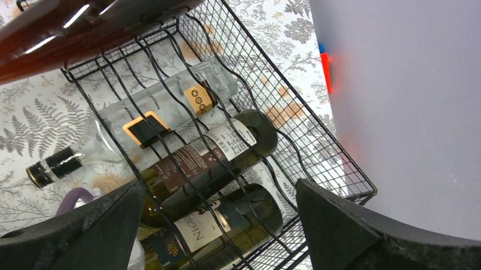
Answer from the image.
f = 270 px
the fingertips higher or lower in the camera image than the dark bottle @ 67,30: Lower
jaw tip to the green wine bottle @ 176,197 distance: 16.7 centimetres
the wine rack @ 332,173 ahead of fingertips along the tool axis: 17.5 centimetres
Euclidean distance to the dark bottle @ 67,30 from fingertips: 22.3 centimetres
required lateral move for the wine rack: Right
